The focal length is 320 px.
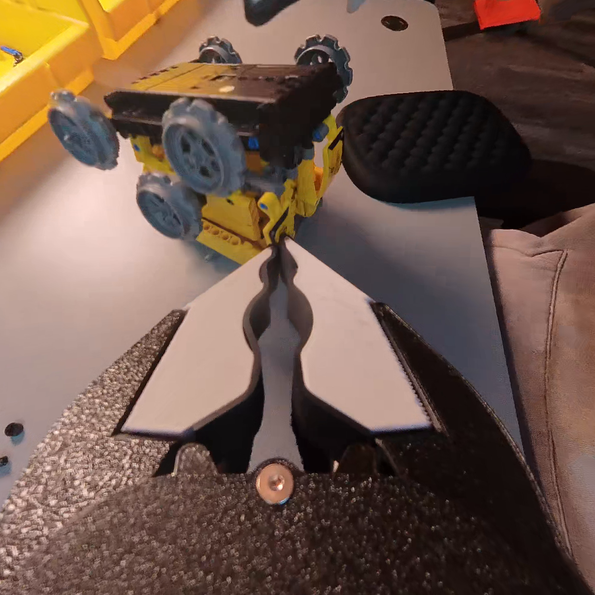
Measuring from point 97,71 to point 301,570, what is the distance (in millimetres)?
436

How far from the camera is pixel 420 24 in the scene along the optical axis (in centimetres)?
41.1

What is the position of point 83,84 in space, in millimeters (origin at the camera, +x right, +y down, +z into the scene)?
(-212, -211, 296)

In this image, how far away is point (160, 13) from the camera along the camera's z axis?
1.173 feet

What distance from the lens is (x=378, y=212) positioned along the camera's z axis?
27.7 centimetres

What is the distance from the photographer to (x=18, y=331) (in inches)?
8.02

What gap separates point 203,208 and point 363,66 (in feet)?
1.04

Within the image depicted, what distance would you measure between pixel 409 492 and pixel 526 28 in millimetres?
2774

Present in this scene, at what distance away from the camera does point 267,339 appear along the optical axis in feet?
0.73

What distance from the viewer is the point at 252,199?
0.496 feet

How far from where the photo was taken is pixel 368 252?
260mm

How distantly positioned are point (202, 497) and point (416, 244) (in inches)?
10.05

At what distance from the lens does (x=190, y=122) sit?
0.347 ft

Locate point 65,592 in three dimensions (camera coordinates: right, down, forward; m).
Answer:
(-0.030, 0.038, 0.042)

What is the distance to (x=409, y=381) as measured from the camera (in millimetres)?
77

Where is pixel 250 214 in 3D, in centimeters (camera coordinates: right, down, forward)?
(-2.4, -4.1, 15.5)

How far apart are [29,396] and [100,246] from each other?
0.359 feet

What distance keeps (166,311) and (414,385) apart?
0.616 feet
